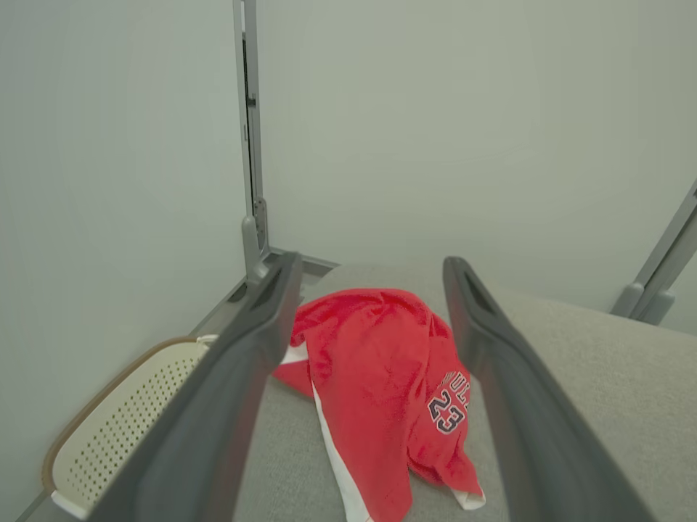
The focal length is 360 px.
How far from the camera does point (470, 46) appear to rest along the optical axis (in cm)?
65.0

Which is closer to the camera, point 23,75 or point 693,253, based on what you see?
point 23,75

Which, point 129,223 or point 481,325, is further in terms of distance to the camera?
point 129,223

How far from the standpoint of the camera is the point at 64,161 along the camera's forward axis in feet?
1.329

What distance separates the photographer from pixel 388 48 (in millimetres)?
695

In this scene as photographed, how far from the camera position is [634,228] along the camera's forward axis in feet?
2.398

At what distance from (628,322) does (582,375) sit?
0.636 ft

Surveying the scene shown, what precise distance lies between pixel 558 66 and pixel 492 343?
0.757 m

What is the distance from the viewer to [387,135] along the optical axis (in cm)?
79.0

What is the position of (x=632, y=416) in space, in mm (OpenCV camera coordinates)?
(293, 162, 352)

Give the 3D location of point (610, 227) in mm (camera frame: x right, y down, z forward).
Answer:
(576, -74, 747)

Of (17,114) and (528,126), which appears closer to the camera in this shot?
(17,114)

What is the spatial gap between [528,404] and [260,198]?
0.976m

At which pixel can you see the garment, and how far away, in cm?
(382, 362), 33.9 cm

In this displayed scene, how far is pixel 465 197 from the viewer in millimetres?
811

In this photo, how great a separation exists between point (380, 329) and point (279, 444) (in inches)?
5.56

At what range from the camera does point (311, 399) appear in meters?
0.360

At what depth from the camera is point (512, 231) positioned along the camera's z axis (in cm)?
82.0
